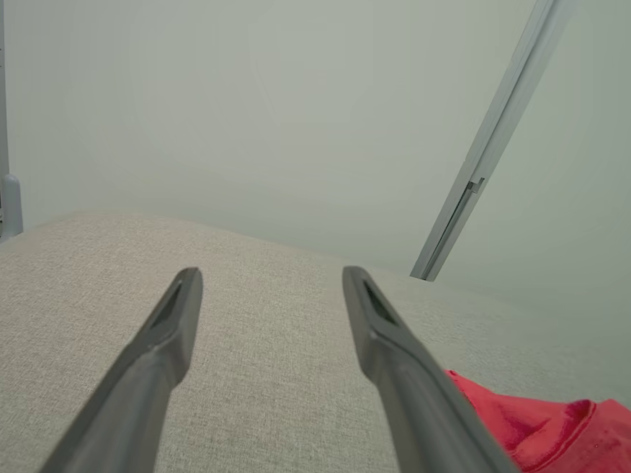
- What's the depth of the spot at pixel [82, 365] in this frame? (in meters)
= 0.230
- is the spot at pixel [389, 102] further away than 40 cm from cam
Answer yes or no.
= Yes
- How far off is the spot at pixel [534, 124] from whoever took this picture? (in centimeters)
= 74.1
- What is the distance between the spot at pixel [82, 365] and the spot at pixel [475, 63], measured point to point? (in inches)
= 30.0
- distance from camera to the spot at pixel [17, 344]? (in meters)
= 0.229
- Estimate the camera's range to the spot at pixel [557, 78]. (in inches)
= 27.7
